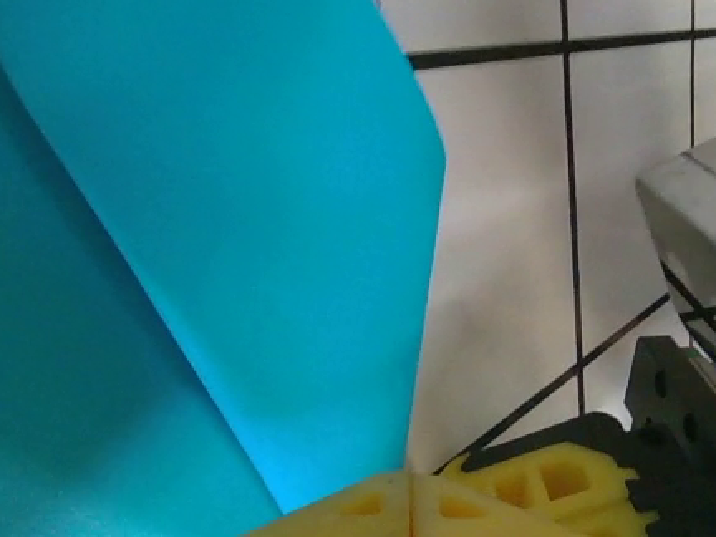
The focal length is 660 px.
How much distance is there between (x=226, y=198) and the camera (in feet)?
0.36

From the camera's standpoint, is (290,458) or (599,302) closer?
(290,458)

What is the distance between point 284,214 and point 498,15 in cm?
8.5

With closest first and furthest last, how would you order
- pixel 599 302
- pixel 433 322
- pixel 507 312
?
pixel 433 322 < pixel 507 312 < pixel 599 302

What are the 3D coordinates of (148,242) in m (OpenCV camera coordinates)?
(-0.032, -0.004, 0.104)

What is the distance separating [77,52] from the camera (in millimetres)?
93

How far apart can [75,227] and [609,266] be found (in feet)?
0.58

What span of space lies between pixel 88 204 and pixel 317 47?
0.154 ft

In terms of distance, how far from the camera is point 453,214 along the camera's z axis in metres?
0.16

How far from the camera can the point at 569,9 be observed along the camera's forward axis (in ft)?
0.61

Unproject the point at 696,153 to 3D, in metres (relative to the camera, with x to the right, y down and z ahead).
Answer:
(0.064, -0.022, 0.120)

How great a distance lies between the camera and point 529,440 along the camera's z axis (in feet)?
0.51

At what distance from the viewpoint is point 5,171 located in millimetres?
90

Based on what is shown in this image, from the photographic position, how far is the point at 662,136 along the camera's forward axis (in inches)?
9.41

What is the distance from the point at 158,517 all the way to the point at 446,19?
0.12m

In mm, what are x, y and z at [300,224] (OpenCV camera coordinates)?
(-10, -8, 118)

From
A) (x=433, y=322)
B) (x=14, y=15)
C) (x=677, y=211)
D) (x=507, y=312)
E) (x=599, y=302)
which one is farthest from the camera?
(x=599, y=302)

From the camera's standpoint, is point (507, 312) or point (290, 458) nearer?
point (290, 458)

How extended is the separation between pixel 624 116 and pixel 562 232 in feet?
0.17

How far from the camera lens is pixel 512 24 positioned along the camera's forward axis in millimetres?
166

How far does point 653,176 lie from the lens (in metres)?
0.12

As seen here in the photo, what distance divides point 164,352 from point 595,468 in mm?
94

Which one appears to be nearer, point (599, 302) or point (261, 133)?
point (261, 133)
